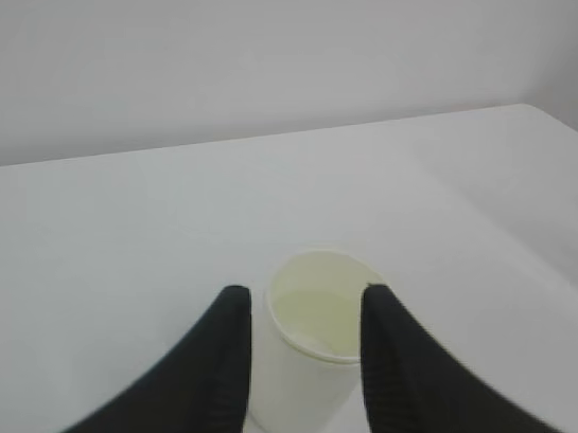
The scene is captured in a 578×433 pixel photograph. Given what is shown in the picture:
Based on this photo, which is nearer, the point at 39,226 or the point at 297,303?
the point at 297,303

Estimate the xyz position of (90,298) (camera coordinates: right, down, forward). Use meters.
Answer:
(-0.125, 0.051, 0.336)

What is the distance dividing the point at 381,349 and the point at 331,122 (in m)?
0.542

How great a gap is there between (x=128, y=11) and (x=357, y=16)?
0.237 metres

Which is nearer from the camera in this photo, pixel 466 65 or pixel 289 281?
pixel 289 281

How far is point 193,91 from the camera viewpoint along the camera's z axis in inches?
18.98

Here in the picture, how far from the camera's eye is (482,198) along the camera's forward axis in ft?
1.860

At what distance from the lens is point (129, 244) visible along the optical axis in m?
0.380

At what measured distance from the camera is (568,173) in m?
0.681

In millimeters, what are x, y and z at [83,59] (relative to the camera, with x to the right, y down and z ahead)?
(-160, -122, 405)

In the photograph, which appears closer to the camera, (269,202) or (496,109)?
(269,202)

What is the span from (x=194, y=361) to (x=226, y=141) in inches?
17.73

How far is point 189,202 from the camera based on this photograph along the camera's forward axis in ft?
1.420

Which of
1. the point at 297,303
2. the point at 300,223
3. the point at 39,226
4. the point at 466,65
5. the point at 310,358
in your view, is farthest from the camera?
the point at 466,65

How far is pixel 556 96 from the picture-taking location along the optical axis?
0.914 m

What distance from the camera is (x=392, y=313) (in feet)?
0.336

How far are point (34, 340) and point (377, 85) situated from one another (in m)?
0.463

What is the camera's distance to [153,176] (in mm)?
447

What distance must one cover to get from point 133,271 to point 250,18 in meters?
0.247

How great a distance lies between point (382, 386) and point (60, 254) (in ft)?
1.013

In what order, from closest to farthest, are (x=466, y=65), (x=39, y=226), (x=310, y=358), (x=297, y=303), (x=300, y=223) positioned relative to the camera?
1. (x=310, y=358)
2. (x=297, y=303)
3. (x=39, y=226)
4. (x=300, y=223)
5. (x=466, y=65)

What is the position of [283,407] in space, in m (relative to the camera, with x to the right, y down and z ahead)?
(-0.003, 0.098, 0.276)

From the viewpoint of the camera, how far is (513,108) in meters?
0.828
